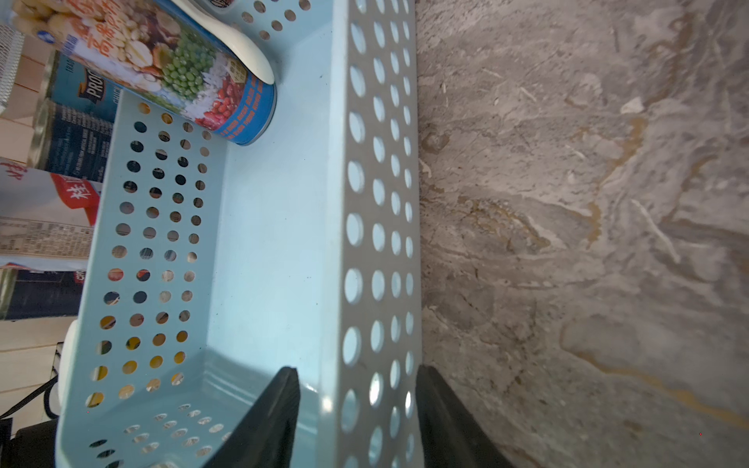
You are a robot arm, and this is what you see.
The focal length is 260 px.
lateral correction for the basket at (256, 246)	Left
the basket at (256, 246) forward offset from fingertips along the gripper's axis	0.117 m
